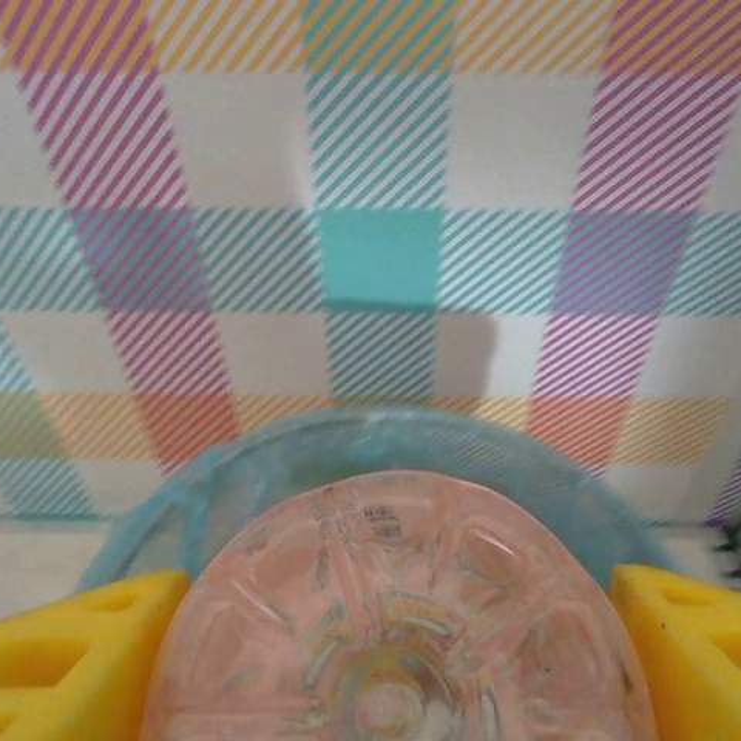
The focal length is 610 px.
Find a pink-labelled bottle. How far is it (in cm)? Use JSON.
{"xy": [392, 605], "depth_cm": 7.9}
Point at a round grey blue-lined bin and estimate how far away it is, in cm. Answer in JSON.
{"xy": [238, 479], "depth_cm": 32.9}
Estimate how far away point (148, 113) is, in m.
0.376
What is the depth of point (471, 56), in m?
0.353
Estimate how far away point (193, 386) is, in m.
0.526
